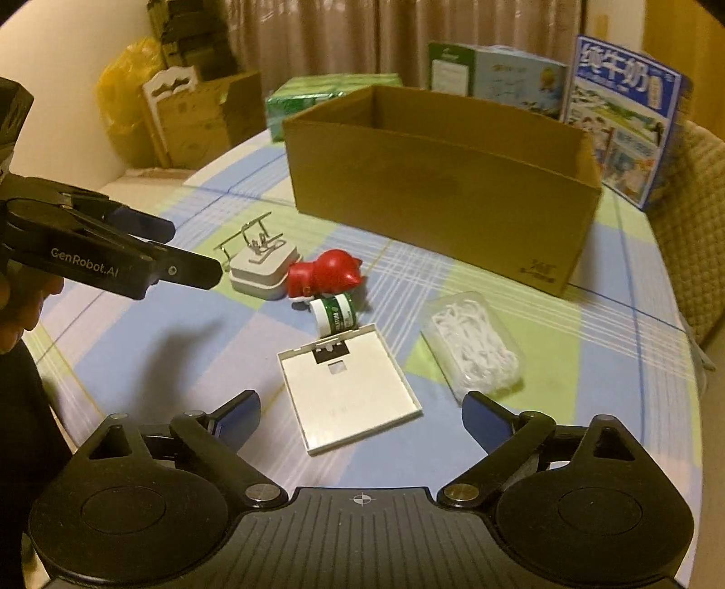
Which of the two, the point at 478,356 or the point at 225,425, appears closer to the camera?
the point at 225,425

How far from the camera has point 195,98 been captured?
99.0 cm

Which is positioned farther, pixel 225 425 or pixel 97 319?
pixel 97 319

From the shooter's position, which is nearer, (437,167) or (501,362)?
(501,362)

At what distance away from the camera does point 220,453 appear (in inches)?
2.74

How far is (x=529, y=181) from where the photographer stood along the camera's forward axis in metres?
0.244

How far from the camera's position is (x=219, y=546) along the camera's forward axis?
41mm

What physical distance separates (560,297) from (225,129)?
1235 mm

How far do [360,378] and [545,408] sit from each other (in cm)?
15.0

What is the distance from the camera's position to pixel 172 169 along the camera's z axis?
1271 mm

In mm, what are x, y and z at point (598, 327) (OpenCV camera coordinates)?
(237, 13, 281)

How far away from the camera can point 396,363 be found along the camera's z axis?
0.263 m

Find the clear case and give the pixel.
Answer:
(473,344)

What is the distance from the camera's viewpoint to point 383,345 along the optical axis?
0.280 meters

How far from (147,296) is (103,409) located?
0.145 m

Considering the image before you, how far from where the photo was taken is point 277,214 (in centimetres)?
42.6

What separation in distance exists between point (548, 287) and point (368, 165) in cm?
22.0

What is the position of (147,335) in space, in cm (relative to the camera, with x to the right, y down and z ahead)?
(-21.5, 2.1, 29.2)
